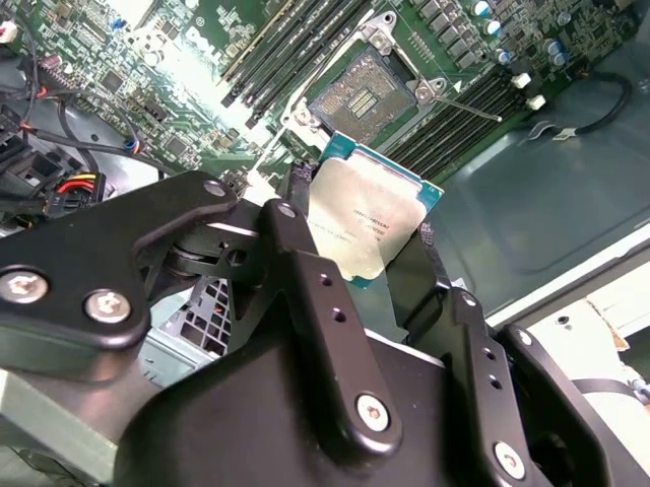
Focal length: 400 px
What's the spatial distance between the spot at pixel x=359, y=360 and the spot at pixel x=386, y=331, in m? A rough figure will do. about 0.20 metres
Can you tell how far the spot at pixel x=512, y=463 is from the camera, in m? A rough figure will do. about 0.07 metres
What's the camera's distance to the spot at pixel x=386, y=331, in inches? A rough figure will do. about 10 inches
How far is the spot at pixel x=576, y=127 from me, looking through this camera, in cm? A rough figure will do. about 25 centimetres
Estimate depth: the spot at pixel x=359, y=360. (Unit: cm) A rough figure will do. about 7 centimetres
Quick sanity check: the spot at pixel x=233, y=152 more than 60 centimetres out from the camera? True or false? false
